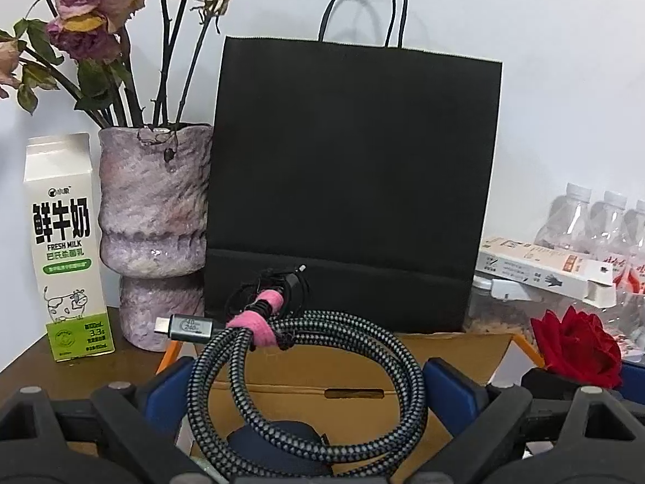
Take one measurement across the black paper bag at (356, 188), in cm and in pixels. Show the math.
Physical size ≈ 24.9 cm
Edge pixels: (211, 175), (487, 200)
Size in the image = √((487 − 211)² + (200 − 175)²) = 277 px
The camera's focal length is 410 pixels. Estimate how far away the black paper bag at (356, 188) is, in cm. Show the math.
Distance = focal length × physical size / size in the image = 410 × 24.9 / 277 = 36.9 cm
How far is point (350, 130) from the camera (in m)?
0.341
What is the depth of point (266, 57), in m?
0.331
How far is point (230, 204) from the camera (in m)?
0.368
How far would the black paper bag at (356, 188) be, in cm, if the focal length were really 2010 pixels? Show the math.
Distance = focal length × physical size / size in the image = 2010 × 24.9 / 277 = 180.7 cm
